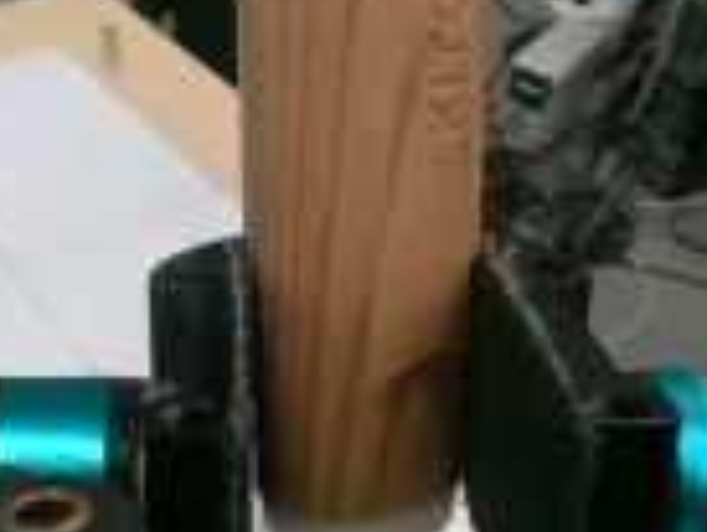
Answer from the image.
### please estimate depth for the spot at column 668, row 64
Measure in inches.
About 67.7 inches.

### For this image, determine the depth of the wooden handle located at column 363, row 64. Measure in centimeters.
8.9 centimeters, roughly.

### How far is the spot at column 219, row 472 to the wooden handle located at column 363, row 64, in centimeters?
Straight line: 3.5 centimeters.

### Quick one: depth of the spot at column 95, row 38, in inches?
Looks like 30.2 inches.

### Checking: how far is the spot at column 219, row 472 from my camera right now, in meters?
The depth is 0.075 meters.

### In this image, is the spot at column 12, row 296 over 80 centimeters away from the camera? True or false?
false

